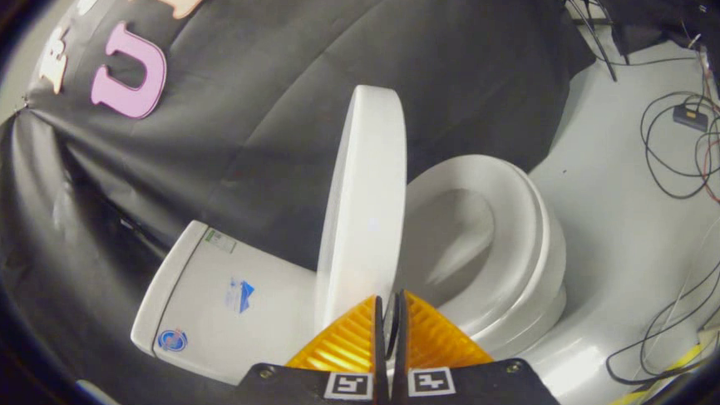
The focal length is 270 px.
What distance separates the tank near <222, 302> from the camera? Report lengths in m. 0.383 m
Work out which of the black cloth wall near <347, 35> and pixel <257, 136> is closer to the camera. the black cloth wall near <347, 35>
Quick one: how much further out is pixel <319, 238> than pixel <253, 169>? Report lengths in m. 0.154 m
Tell me the distance between the tank near <222, 302> and the black cloth wall near <347, 35>. Report lengths in m. 0.650 m
Can you tell me whether pixel <467, 61> or pixel <271, 351> is closer to the camera? pixel <271, 351>
does pixel <218, 151> exceed 1 m in distance from the camera
Write 1 for yes and 0 for no. 0
Work out how far pixel <479, 79> is from the camera's viewpoint. Report lengths in m. 0.559 m
distance from pixel <271, 351> to pixel <218, 151>? Report lengths in m. 0.588 m
